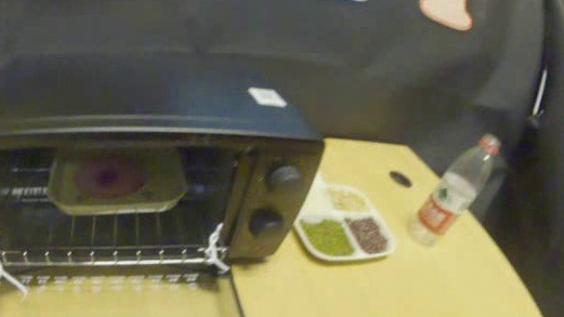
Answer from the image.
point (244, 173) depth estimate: 12.5 in
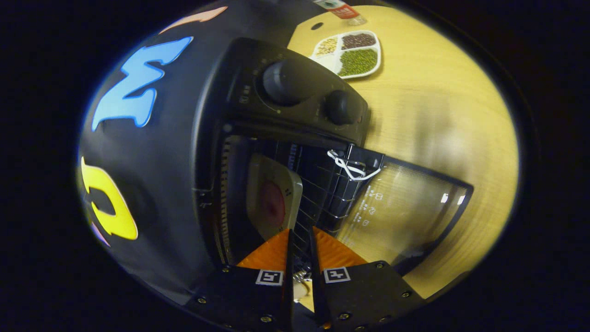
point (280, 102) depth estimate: 3.2 in
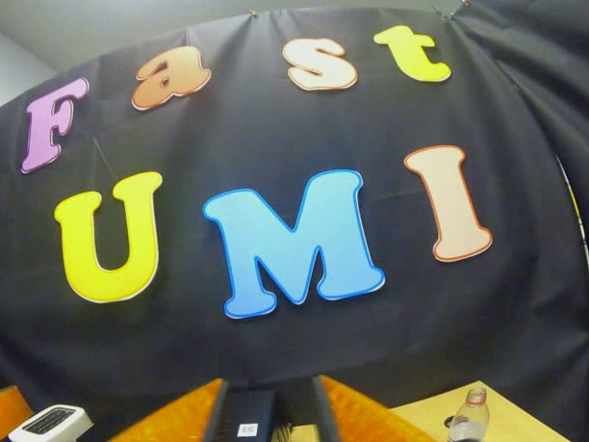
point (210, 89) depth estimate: 27.8 in
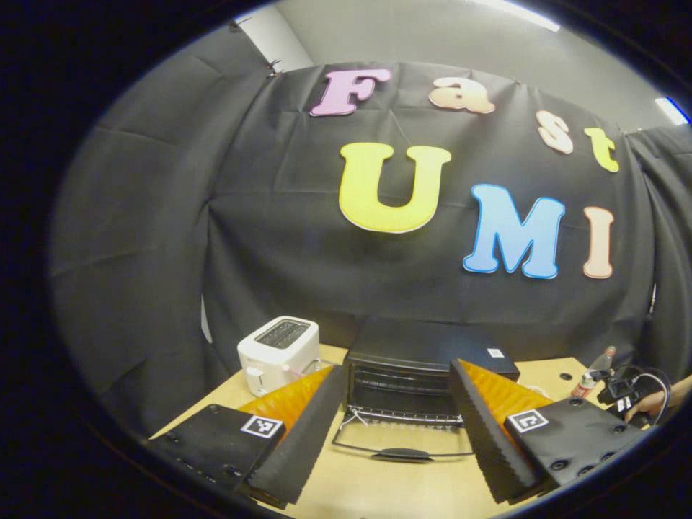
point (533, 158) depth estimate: 20.8 in
